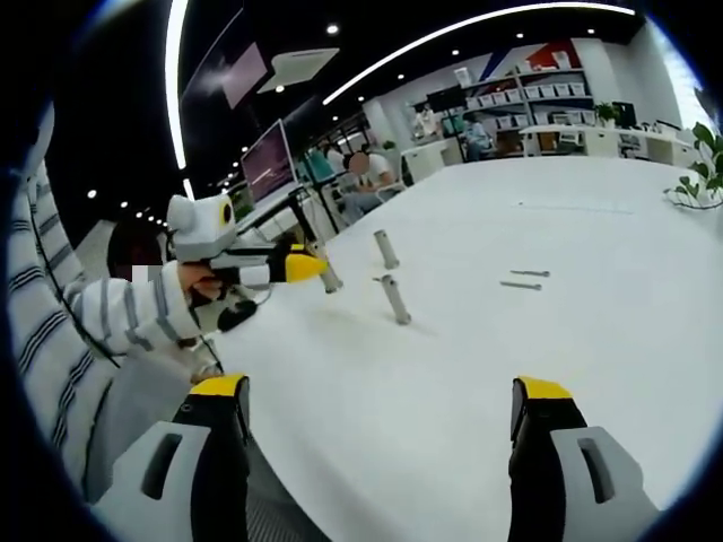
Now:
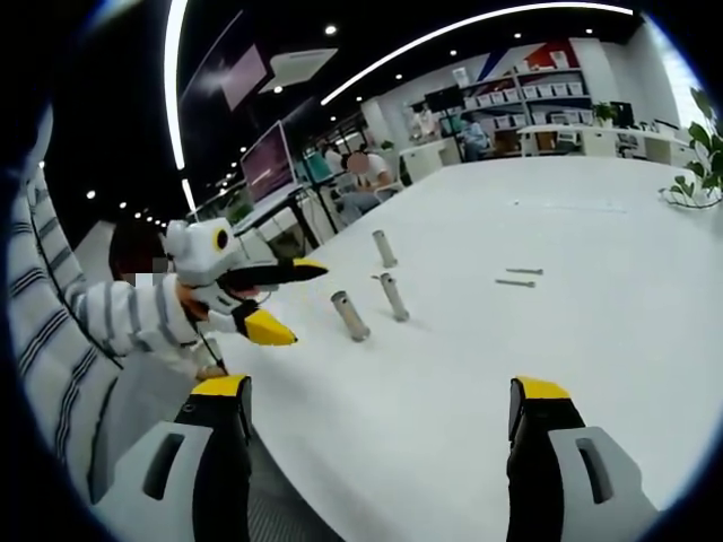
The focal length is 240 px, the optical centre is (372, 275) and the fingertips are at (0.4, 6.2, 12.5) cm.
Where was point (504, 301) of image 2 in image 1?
[508, 304]
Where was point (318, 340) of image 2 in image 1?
[318, 341]
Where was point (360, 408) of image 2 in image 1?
[361, 412]
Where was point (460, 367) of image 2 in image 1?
[463, 372]
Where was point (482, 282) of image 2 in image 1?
[486, 284]
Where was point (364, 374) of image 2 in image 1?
[365, 377]
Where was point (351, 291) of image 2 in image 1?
[352, 294]
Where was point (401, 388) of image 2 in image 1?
[403, 393]
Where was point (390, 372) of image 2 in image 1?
[391, 376]
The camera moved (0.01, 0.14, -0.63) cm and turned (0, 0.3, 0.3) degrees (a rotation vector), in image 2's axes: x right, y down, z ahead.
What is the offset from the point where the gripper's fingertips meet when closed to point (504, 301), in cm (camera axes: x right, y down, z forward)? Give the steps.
In image 1: (508, 304)
Lens distortion: too large to triangulate
Estimated depth ≈ 24.1 cm
Right of the camera ≈ 14.8 cm
Down from the camera ≈ 2.9 cm
From the fingertips = (right, down, depth) - fingertips = (14.8, 2.9, 24.1) - (0.4, 6.2, 12.5) = (14.4, -3.3, 11.6) cm
Between the fingers? no
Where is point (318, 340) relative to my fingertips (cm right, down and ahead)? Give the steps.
In image 1: (318, 341)
Lens distortion: small
With the camera's turn undone = (318, 341) rotated by (0, -0.3, -0.3) degrees = (317, 341)
Shift in x = 317 - 318 = -1 px, too small to triangulate
Estimated depth ≈ 31.3 cm
Right of the camera ≈ -7.5 cm
Down from the camera ≈ 8.8 cm
From the fingertips = (right, down, depth) - fingertips = (-7.5, 8.8, 31.3) - (0.4, 6.2, 12.5) = (-7.9, 2.6, 18.8) cm
Between the fingers? no
